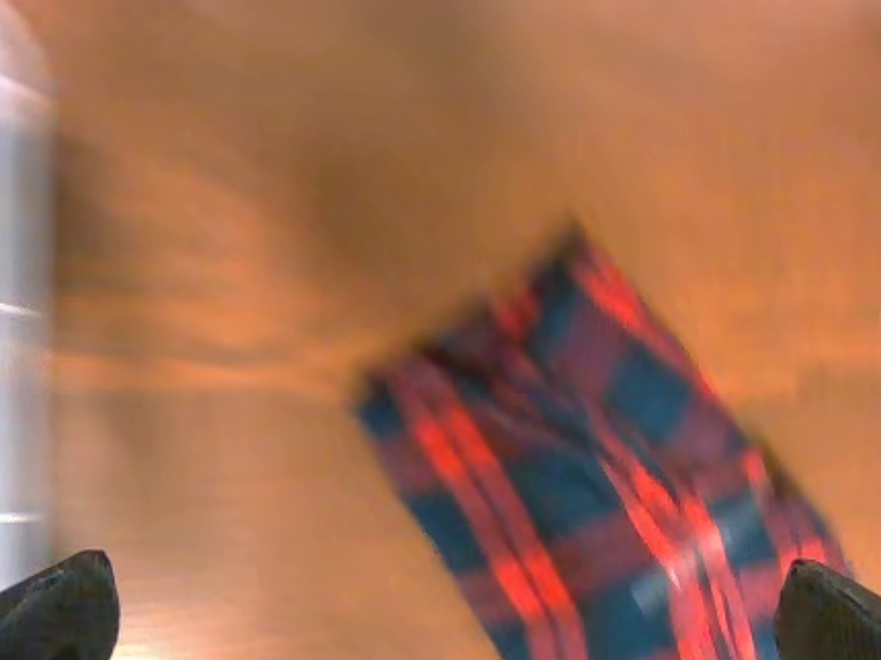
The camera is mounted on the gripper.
<question>Say how far the tool tip is from the plaid cloth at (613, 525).</question>
<answer>29.2 centimeters</answer>
